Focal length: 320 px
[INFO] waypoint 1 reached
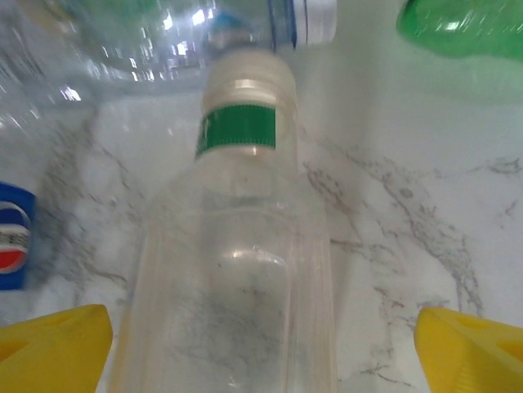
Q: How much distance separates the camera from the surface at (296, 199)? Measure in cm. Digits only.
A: 14.5
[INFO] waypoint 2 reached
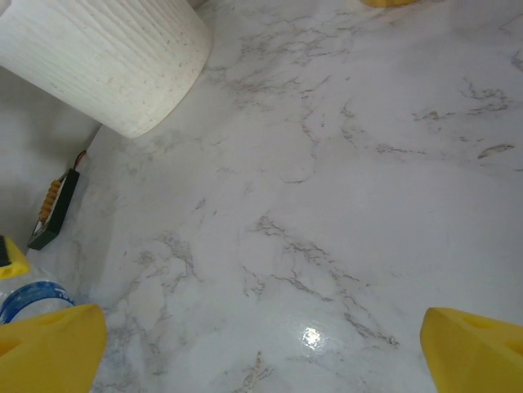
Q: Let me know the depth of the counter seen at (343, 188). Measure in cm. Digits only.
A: 20.5
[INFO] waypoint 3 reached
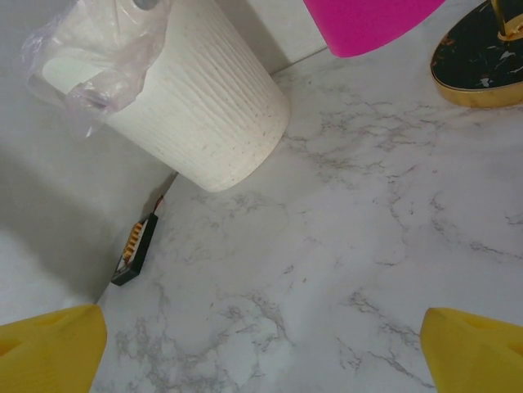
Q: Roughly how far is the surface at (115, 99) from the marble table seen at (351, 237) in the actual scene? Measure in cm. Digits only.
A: 32.1
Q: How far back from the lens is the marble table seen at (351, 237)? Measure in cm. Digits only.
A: 30.1
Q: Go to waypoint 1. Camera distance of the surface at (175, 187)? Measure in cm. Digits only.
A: 15.5
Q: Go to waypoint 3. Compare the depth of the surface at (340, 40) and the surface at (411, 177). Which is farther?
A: surface at (411, 177)
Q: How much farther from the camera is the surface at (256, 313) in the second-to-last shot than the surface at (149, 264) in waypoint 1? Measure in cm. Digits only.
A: 5.9
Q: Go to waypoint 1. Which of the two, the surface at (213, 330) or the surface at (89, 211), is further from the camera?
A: surface at (89, 211)
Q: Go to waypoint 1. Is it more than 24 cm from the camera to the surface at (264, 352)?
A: No
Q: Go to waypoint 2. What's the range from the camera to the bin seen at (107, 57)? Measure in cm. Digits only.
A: 38.0
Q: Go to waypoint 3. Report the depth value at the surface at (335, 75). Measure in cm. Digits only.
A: 50.6
